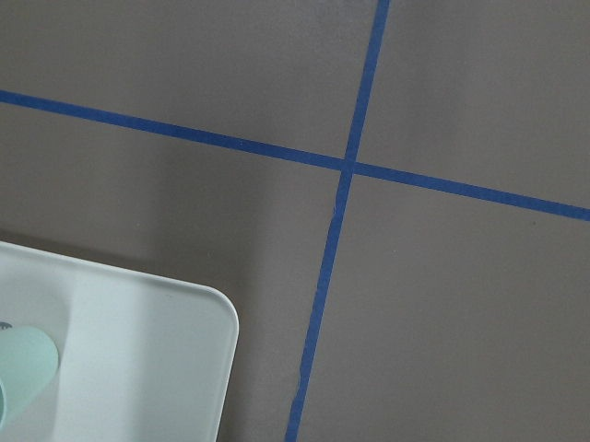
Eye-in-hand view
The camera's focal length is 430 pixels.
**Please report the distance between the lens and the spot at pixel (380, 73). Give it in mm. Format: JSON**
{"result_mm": 360}

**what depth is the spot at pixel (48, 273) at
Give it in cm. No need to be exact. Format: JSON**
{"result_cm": 37}

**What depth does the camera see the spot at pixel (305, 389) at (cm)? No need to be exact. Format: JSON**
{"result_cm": 37}

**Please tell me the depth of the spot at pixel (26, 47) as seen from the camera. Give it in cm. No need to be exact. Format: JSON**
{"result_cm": 36}

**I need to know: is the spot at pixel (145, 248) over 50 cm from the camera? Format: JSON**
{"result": false}

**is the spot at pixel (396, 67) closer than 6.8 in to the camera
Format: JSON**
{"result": false}

